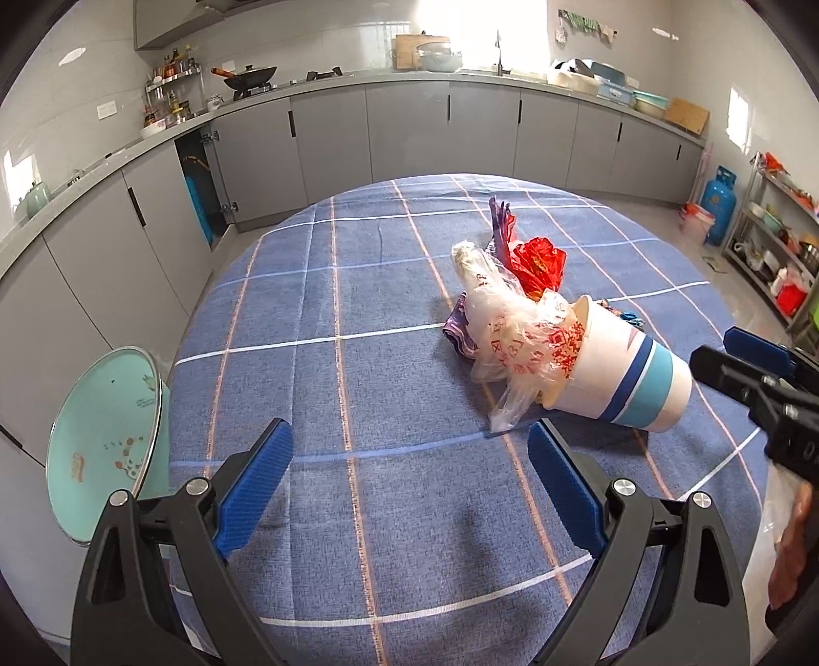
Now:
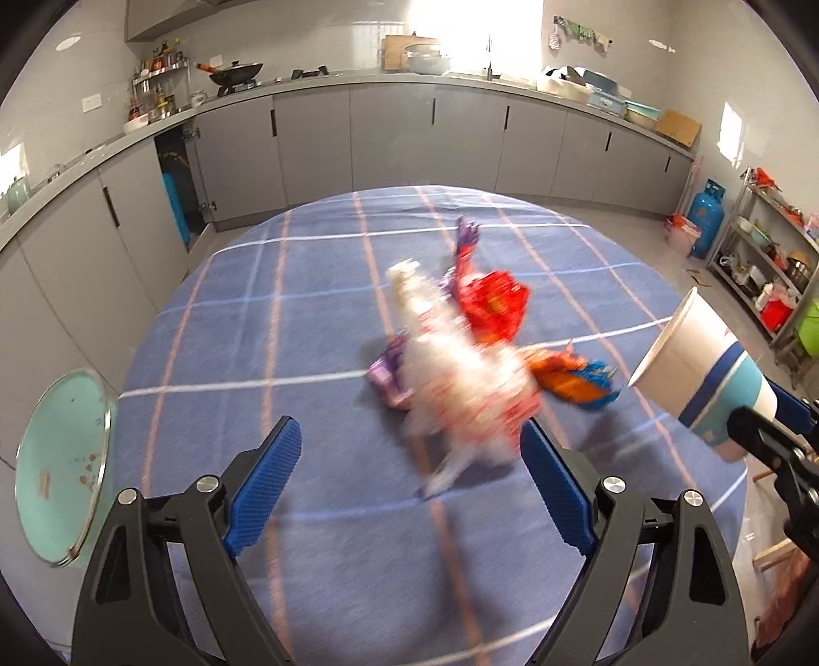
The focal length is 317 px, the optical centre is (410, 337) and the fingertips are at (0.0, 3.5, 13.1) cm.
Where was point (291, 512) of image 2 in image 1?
[371, 449]
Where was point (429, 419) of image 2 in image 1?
[492, 364]
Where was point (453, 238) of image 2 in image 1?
[488, 218]
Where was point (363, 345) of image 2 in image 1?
[423, 305]
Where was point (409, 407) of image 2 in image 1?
[475, 354]
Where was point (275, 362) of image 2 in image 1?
[341, 322]
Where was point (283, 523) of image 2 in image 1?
[365, 460]
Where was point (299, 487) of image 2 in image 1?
[378, 427]
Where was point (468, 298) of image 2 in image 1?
[514, 261]
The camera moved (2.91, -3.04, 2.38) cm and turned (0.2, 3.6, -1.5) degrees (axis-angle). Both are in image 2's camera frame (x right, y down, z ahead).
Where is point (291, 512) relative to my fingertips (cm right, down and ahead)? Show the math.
In image 1: (371, 449)
Lens distortion: too large to triangulate
Estimated depth ≈ 14.1 cm
Right of the camera ≈ -6.3 cm
Down from the camera ≈ 9.3 cm
From the fingertips = (right, down, depth) - fingertips = (-6.3, 9.3, 14.1) - (0.0, 3.5, 13.1) = (-6.3, 5.8, 1.0) cm
Between the fingers? no
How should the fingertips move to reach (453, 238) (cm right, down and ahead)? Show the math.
In image 1: (488, 218)
Lens distortion: too large to triangulate
Estimated depth ≈ 33.4 cm
Right of the camera ≈ 4.7 cm
Down from the camera ≈ -10.8 cm
From the fingertips = (right, down, depth) - fingertips = (4.7, -10.8, 33.4) - (0.0, 3.5, 13.1) = (4.7, -14.3, 20.3) cm
Between the fingers? no
